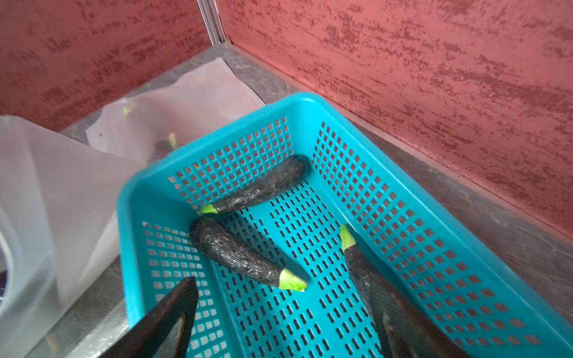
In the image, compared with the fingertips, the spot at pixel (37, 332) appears lower.
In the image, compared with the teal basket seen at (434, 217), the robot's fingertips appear lower.
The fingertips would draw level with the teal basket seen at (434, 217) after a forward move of 0.078 m.
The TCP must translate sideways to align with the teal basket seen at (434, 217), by 0.129 m right.
